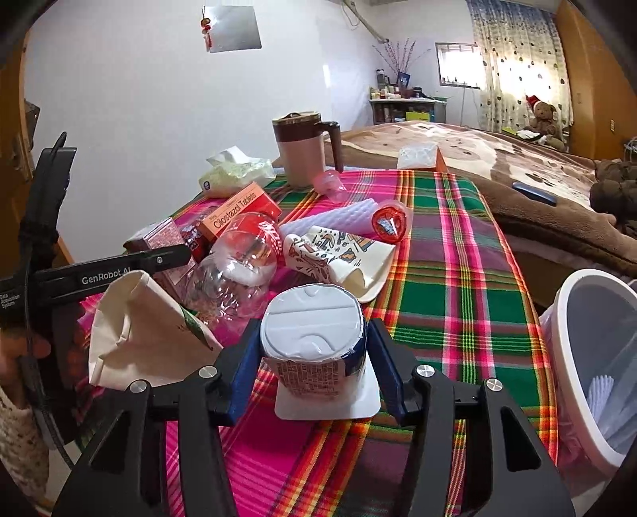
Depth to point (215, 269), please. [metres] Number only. 0.174
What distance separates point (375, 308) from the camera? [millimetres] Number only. 182
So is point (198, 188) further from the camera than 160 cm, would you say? no
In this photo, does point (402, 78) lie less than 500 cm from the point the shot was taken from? yes
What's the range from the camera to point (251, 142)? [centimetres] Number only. 137.6
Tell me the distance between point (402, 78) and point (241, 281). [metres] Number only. 2.900
